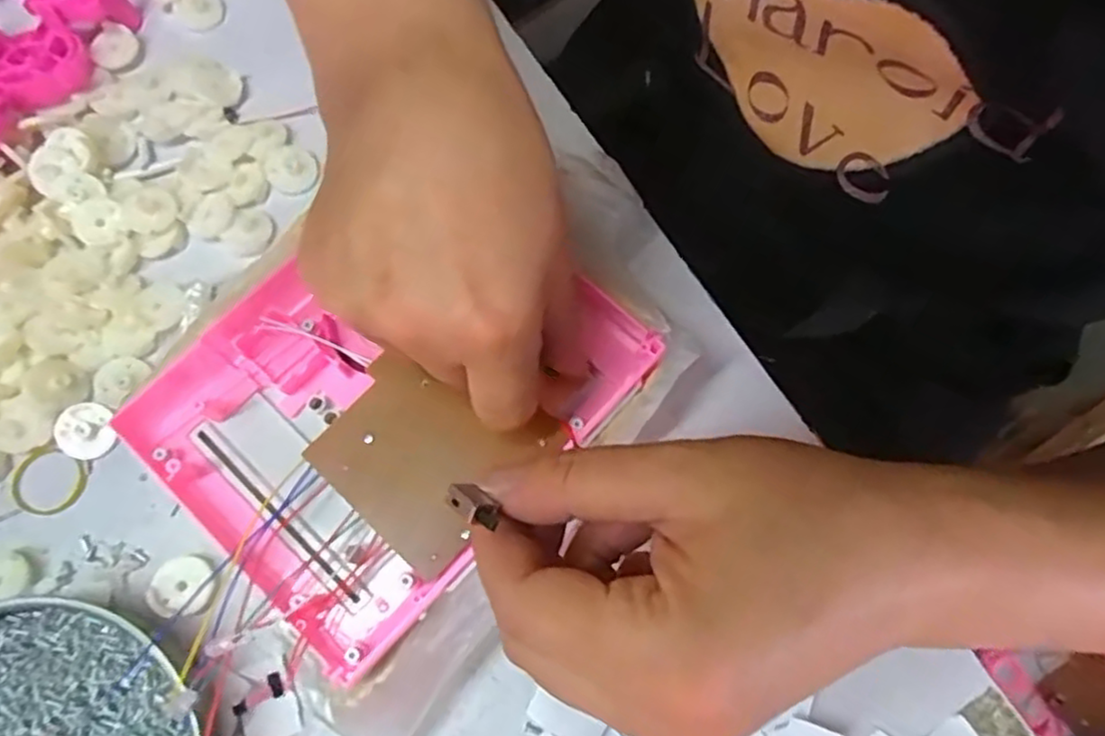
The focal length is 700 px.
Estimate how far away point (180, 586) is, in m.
0.275
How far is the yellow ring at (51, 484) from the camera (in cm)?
29.5
